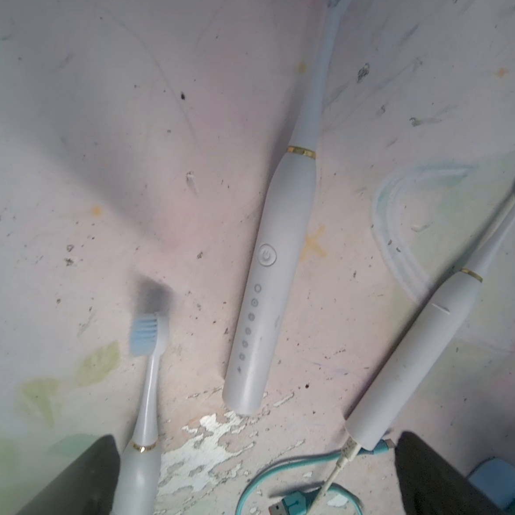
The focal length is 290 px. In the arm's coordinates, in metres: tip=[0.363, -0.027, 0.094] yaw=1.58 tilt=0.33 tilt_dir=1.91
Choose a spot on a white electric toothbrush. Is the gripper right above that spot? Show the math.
White electric toothbrush: pixel (443, 316)
Going straight down, the gripper lands at: (212, 310)
Offset right in the picture: about 0.151 m
Offset up in the picture: about -0.017 m
Picture right, in the arm's axes = (cos(yaw), sin(yaw)) = (cos(1.58), sin(1.58)) = (-0.009, 1.000)
Picture up, in the arm's axes = (-sin(yaw), cos(yaw)) = (-1.000, -0.009)
Move = offset right * picture right + offset up * picture up = 0.151 * (-0.009, 1.000) + (-0.017) * (-1.000, -0.009) = (0.016, 0.151) m
New position = tip + move = (0.363, -0.027) + (0.016, 0.151) = (0.379, 0.124) m
Distance to move = sqrt(0.016^2 + 0.151^2) = 0.152 m
Lined up (within 0.02 m)? 0.152 >= 0.02, so no
